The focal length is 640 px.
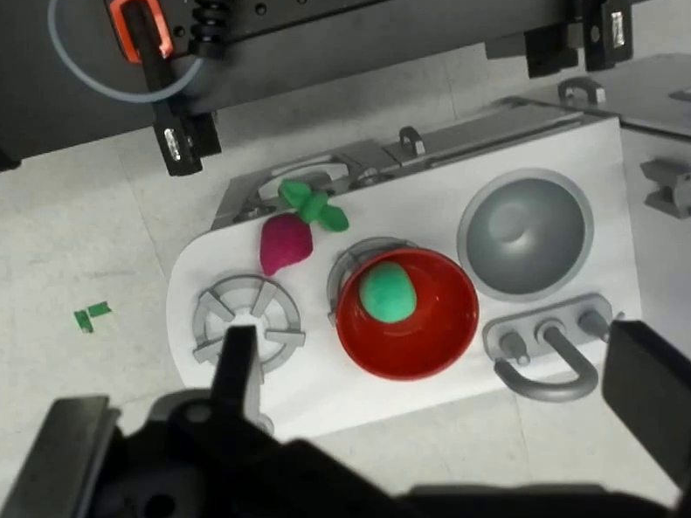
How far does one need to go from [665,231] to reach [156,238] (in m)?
0.83

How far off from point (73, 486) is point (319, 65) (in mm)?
355

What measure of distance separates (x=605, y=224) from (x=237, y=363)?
737 mm

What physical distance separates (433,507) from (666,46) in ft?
4.30

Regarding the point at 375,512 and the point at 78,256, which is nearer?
the point at 375,512

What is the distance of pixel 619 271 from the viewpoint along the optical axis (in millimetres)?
804

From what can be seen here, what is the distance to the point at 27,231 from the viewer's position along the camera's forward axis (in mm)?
1152

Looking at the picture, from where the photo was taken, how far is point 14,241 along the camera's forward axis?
1.16m

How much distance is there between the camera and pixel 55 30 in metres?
0.38

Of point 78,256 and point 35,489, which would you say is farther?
point 78,256

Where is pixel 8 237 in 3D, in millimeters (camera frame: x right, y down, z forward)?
(-616, -40, 1151)

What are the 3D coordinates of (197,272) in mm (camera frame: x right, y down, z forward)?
(-178, 16, 765)

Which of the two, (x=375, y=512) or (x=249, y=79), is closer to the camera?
(x=375, y=512)

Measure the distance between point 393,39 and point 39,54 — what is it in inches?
8.64

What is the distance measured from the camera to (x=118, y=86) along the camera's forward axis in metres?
0.39

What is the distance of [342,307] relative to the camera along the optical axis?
72.9cm

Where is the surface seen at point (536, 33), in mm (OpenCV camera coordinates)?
(123, -146, 426)

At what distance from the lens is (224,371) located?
0.13 metres

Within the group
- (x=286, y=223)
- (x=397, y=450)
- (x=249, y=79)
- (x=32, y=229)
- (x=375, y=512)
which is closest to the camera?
(x=375, y=512)

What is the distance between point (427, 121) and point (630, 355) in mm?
1130

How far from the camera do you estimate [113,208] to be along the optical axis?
45.59 inches

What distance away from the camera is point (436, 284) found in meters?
0.75

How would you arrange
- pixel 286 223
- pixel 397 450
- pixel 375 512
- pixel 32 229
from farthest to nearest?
pixel 397 450
pixel 32 229
pixel 286 223
pixel 375 512
